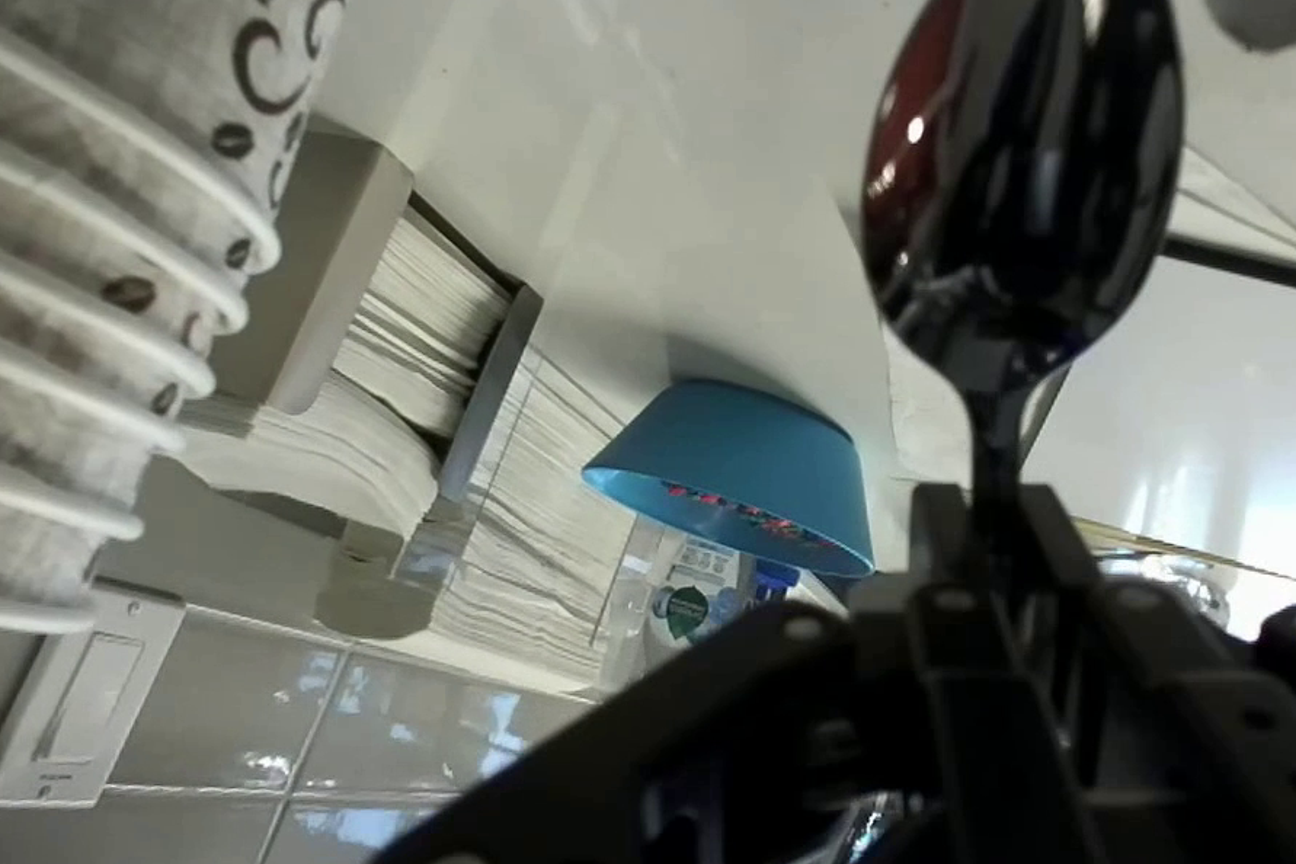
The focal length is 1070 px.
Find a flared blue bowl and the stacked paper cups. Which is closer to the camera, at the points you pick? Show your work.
Flared blue bowl: at (757, 451), depth ≈ 53.7 cm
Stacked paper cups: at (8, 319), depth ≈ 13.4 cm
Comparison: 13.4 < 53.7
Closer to the camera: stacked paper cups
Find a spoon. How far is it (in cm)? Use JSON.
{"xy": [1024, 144], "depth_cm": 13.9}
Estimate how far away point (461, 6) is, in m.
0.30
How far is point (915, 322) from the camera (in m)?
0.16
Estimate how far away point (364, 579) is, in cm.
61.8
